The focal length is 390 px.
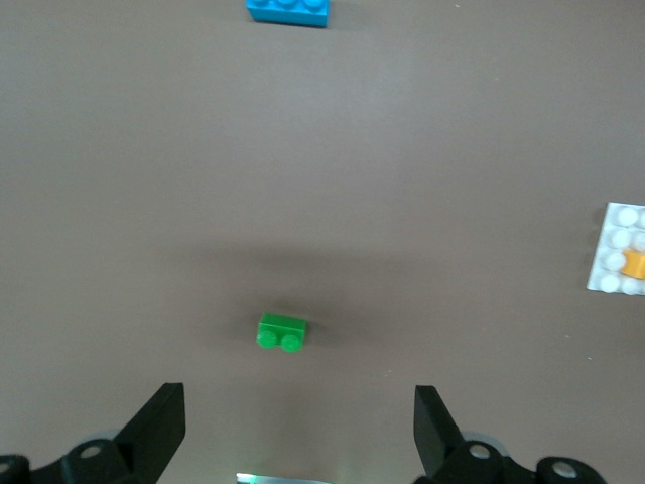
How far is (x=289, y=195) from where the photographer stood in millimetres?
530

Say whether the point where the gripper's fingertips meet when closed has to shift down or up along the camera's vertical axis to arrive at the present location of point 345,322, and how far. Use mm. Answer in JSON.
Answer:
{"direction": "down", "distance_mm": 48}

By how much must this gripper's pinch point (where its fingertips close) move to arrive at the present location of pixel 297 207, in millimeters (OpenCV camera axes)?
(-28, -116, 369)

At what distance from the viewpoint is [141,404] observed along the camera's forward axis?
59.8 cm

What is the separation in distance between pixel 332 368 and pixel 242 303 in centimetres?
16.6

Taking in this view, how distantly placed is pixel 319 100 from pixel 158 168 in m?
0.23

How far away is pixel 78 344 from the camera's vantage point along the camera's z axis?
57.6 cm

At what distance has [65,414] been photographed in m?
0.60

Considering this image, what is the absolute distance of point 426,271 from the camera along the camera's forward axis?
55.4 centimetres

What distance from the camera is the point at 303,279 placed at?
55.6 cm

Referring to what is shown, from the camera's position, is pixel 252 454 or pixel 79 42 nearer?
pixel 79 42

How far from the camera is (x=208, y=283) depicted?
21.91 inches

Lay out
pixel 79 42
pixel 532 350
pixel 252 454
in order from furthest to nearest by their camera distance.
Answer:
pixel 252 454 > pixel 532 350 > pixel 79 42

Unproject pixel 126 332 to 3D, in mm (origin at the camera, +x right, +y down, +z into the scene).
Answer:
(-294, 127, 572)

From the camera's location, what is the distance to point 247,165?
0.52 m

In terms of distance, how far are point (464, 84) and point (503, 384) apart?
440mm

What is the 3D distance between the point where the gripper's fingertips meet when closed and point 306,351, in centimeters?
42.6

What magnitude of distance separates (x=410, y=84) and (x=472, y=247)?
0.24 m

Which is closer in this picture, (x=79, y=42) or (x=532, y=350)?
(x=79, y=42)

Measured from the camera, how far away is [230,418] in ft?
1.98

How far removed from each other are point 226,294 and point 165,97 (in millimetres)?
277

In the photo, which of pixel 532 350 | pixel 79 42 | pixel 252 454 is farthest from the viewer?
pixel 252 454

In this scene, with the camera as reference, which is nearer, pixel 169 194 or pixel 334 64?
pixel 334 64

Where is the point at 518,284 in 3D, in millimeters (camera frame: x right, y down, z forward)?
(277, 55, 559)

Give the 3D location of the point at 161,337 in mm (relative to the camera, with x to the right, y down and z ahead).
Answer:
(-242, 134, 574)

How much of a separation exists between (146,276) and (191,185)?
0.15m

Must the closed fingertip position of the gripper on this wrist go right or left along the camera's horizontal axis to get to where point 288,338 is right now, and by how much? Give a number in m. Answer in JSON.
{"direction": "left", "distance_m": 0.039}
